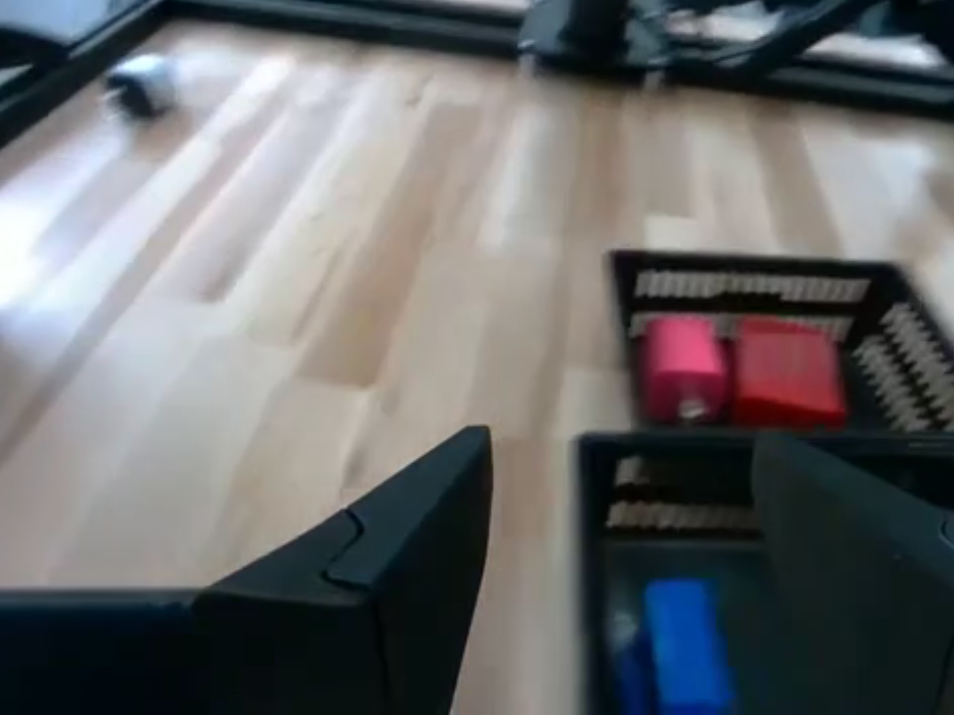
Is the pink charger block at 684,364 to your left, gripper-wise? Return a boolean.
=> false
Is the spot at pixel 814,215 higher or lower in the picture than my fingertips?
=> higher
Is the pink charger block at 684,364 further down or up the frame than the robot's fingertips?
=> up
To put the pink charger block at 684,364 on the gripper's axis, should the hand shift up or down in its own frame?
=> down
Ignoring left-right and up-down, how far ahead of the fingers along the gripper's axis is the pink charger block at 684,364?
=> ~18.3 cm
